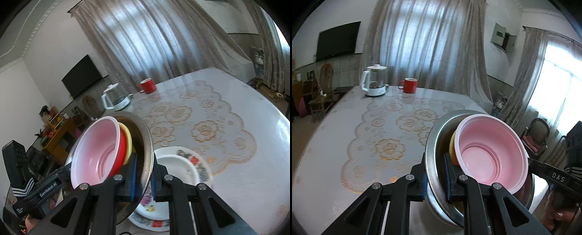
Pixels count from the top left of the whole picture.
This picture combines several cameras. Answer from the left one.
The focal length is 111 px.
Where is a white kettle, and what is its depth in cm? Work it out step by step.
Pixel: (115, 100)
Endpoints: (103, 105), (123, 92)
Apparent size = √((123 - 103)² + (105 - 92)²) = 24 px
Physical size ≈ 15.8 cm
Distance from the camera = focal length · physical size / apparent size = 111 · 15.8 / 24 = 73.1 cm
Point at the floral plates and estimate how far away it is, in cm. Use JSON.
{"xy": [198, 168], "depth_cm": 19.0}
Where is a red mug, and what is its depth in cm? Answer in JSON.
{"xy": [148, 86], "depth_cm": 69.9}
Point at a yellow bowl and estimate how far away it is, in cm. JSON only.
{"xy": [128, 139], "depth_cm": 12.1}
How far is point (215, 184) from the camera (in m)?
0.171
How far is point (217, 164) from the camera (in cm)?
20.2
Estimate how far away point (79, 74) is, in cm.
181.7
